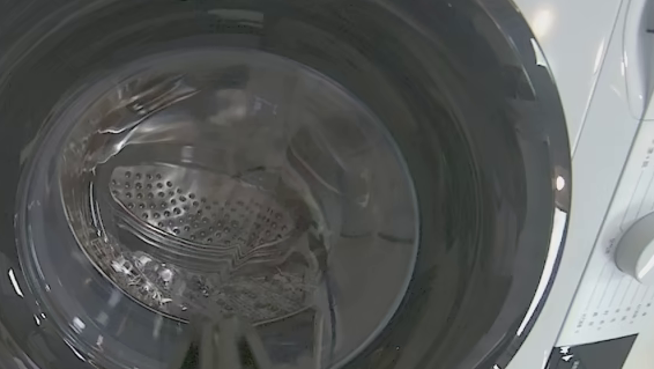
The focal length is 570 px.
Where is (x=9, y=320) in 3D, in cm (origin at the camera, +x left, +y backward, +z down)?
(22.7, -36.4, 9.7)

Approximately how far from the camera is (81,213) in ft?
1.279

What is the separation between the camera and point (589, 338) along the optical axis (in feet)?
1.634

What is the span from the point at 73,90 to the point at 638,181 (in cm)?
38.9

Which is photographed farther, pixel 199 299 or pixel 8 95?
pixel 199 299

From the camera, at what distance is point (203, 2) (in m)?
0.313

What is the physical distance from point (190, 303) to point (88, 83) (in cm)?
20.6

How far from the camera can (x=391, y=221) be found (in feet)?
1.350

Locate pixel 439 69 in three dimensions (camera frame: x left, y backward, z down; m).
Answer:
(-0.060, -0.339, -0.062)

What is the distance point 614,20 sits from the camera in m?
0.378

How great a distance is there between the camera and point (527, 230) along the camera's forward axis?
1.253 ft

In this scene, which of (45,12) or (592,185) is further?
(592,185)

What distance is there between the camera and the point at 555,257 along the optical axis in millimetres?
398

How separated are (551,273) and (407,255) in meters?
0.093

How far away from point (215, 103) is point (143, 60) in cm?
5.7

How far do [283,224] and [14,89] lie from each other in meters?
0.210

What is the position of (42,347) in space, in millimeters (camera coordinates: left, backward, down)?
(210, -378, 120)

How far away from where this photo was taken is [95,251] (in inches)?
16.10

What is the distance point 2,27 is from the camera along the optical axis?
290 millimetres

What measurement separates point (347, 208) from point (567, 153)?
141 mm
